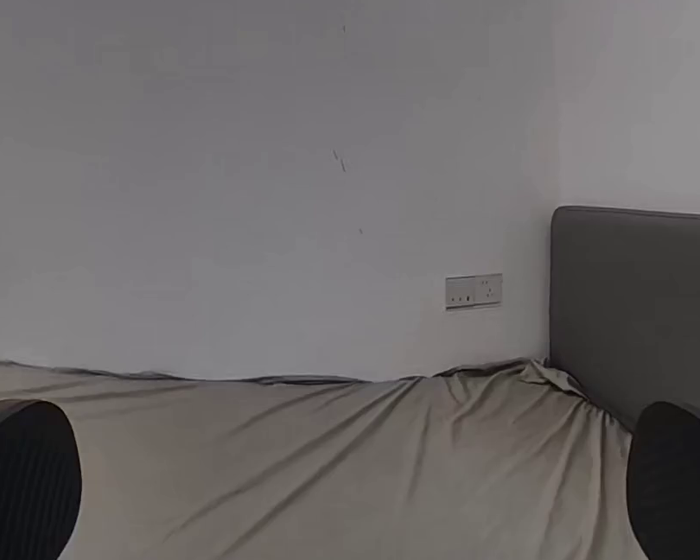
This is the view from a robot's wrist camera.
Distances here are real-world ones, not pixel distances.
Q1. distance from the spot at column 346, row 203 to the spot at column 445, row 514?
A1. 0.87 m

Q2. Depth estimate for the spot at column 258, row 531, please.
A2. 0.79 m

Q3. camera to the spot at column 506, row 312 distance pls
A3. 1.49 m

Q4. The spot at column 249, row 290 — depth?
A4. 1.42 m

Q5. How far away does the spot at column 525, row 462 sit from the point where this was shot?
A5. 0.96 m

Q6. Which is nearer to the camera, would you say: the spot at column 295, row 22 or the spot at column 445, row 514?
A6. The spot at column 445, row 514

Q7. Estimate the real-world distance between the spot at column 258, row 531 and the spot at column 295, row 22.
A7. 1.27 m

